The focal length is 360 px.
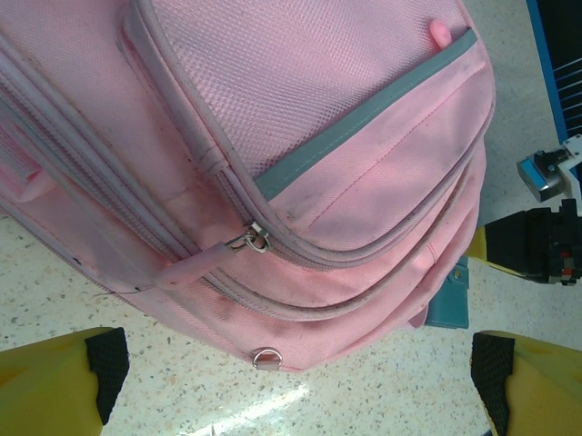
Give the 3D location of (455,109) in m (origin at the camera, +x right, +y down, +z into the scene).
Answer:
(0.101, -0.067, 0.217)

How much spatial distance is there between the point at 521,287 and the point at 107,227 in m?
0.493

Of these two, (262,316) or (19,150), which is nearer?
(19,150)

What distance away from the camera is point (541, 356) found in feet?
0.238

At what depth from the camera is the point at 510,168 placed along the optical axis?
484 millimetres

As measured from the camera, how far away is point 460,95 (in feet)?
0.729

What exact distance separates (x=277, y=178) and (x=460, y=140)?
13.8 cm

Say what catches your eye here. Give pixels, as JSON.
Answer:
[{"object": "metal ring", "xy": [268, 358]}]

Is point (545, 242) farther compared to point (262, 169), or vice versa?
point (545, 242)

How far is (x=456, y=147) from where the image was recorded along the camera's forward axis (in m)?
0.210

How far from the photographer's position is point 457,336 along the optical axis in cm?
37.3

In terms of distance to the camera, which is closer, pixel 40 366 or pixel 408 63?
pixel 40 366

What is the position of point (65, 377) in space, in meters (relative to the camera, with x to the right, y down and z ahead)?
(-0.046, 0.033, 0.072)

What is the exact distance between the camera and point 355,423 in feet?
0.952

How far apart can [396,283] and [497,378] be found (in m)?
0.126

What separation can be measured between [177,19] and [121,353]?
0.108 metres

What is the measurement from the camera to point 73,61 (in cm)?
11.6

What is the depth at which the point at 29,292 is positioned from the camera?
0.635 feet
